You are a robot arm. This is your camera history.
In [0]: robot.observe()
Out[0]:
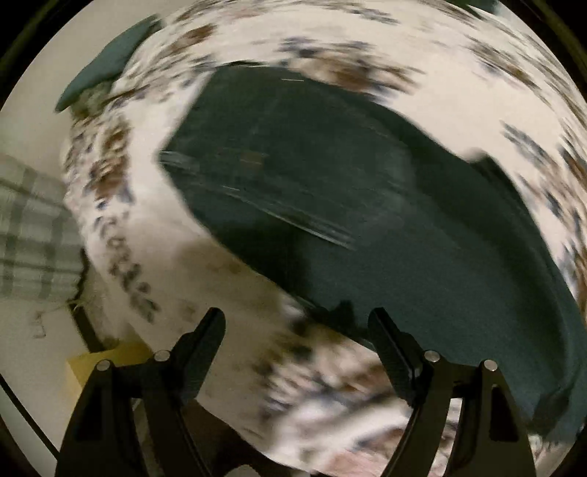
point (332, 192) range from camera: 171 millimeters
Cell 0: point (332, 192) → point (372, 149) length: 53 millimeters
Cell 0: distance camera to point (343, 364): 174 millimeters
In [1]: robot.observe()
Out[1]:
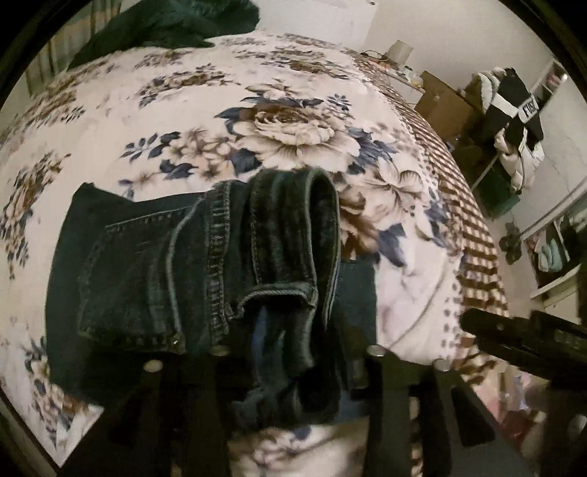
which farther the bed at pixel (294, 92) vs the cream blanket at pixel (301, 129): the bed
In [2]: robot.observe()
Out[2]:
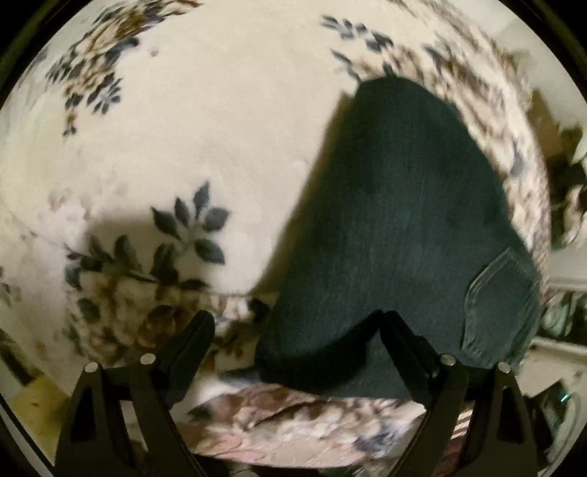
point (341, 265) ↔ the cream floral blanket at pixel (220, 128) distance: 111 millimeters
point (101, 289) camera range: 110 millimeters
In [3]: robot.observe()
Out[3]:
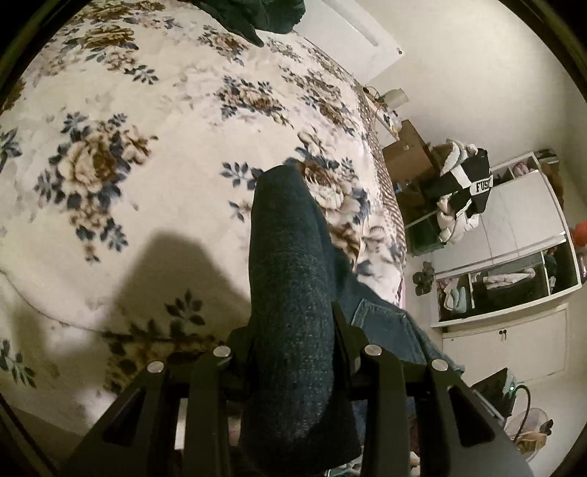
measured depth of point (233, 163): 370 millimeters
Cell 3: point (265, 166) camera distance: 416 millimeters
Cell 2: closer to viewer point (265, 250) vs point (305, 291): point (305, 291)
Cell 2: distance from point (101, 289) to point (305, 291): 137 millimeters
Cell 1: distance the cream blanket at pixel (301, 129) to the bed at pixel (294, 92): 153 millimeters
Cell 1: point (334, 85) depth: 442 millimeters
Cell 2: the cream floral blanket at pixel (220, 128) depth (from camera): 123 millimeters
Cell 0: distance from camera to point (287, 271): 183 millimeters
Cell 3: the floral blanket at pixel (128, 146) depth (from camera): 249 millimeters
